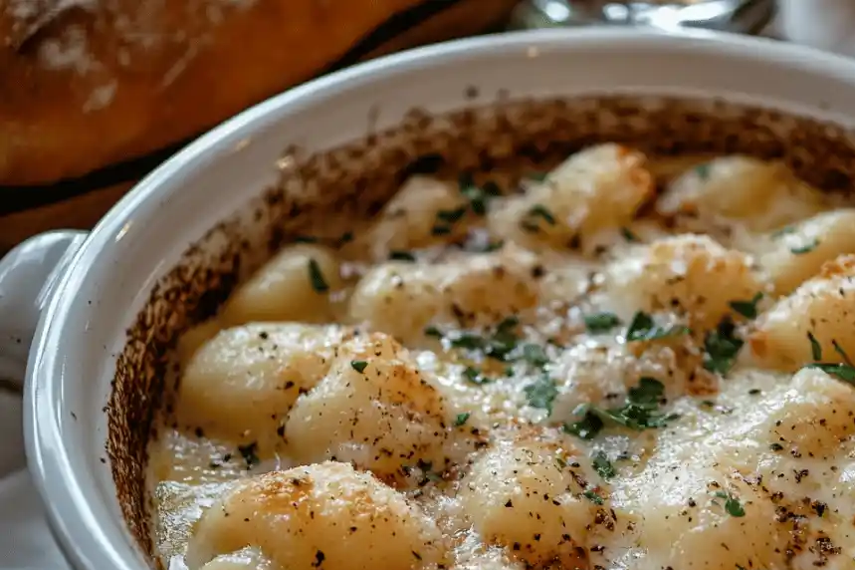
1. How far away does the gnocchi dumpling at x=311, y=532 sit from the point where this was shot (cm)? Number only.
27.5
